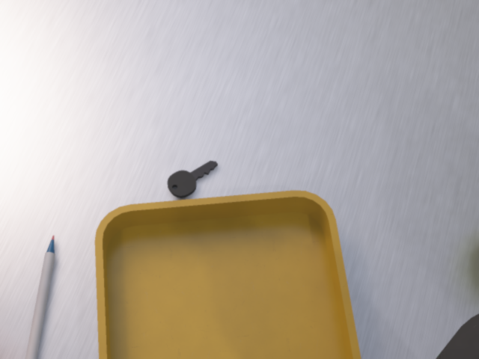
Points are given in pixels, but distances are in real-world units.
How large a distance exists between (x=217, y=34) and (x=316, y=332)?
261 millimetres

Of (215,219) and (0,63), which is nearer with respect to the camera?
(215,219)

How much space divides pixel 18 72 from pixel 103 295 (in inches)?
8.40

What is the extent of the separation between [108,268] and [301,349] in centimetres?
14.3

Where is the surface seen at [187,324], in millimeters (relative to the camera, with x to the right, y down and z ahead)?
(-35, 98, 579)

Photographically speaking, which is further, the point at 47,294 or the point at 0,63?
the point at 0,63

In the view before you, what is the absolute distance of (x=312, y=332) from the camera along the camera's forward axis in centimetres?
57.9

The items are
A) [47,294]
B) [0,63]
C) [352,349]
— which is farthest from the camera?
[0,63]

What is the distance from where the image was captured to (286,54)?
69.1cm

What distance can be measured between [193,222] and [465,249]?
0.194 metres

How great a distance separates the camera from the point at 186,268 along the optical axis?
1.962ft

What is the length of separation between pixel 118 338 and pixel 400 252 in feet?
0.673

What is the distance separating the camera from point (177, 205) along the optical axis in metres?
0.594

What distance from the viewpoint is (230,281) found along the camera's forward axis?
0.594 metres

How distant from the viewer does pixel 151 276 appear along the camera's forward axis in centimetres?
59.5

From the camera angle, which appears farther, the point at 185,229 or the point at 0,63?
the point at 0,63

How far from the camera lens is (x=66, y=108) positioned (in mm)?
662

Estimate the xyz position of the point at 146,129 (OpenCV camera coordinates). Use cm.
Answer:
(-7.1, -3.8, 65.4)

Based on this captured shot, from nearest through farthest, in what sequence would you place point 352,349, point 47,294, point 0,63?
point 352,349, point 47,294, point 0,63

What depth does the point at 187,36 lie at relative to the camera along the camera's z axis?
69.7 cm

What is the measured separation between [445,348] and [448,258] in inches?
8.91

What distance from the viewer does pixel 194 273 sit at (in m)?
0.596

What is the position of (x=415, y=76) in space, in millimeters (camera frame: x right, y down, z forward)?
(139, -82, 685)
